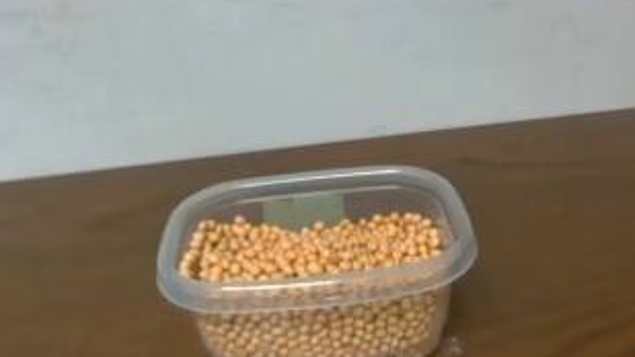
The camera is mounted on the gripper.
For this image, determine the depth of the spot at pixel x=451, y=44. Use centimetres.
~60.8 cm

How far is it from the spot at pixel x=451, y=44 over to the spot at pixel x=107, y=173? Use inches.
~13.1 in

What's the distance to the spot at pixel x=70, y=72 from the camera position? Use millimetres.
~583 mm

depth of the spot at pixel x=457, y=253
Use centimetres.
~31.4 cm

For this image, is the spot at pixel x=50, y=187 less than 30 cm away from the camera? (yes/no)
No

